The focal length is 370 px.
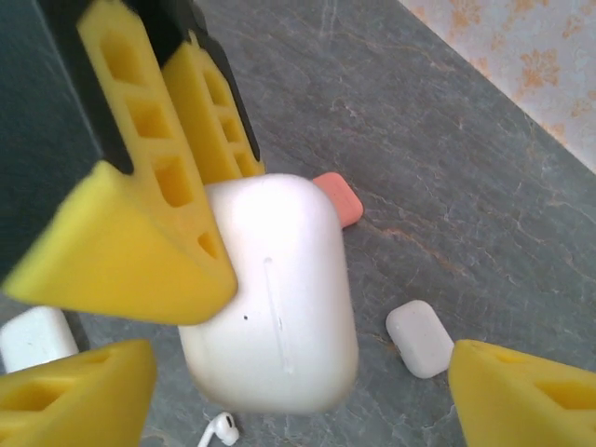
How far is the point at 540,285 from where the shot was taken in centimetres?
35.4

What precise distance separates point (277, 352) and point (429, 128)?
0.425 meters

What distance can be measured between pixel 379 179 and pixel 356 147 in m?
0.049

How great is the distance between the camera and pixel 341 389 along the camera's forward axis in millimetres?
83

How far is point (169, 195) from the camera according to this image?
0.242 feet

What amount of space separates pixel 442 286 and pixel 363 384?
0.120 metres

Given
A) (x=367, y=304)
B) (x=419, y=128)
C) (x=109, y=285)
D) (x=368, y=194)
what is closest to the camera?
(x=109, y=285)

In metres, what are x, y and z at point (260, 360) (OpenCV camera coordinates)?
(-0.009, 0.032, 0.082)

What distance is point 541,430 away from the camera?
6.0 cm

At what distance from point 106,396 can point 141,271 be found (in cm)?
2.8

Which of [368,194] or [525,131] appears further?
[525,131]

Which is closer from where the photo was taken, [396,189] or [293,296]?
[293,296]

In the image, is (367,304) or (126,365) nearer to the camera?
(126,365)

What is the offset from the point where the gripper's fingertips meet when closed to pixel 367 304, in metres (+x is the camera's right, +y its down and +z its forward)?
(0.058, 0.041, 0.233)

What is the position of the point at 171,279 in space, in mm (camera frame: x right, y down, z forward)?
(-25, 11, 69)

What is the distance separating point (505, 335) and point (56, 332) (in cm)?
37.3

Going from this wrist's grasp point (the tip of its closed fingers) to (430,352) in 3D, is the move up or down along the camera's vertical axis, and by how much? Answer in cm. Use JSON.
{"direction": "down", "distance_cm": 7.1}

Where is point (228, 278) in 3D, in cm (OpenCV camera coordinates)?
(-1.5, 1.2, 7.6)

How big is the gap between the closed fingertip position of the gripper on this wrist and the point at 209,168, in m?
0.054

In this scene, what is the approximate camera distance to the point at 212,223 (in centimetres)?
7.7

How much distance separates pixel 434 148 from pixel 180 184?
407 millimetres

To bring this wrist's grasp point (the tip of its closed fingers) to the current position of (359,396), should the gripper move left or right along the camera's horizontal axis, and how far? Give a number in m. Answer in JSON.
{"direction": "right", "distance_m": 0.046}

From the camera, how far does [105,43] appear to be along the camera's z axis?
6.5cm

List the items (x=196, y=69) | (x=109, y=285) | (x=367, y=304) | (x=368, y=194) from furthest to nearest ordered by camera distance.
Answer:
(x=368, y=194) → (x=367, y=304) → (x=196, y=69) → (x=109, y=285)

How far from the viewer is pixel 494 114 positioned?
472 millimetres

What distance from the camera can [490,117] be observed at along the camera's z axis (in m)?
0.468

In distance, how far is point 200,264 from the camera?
0.069 meters
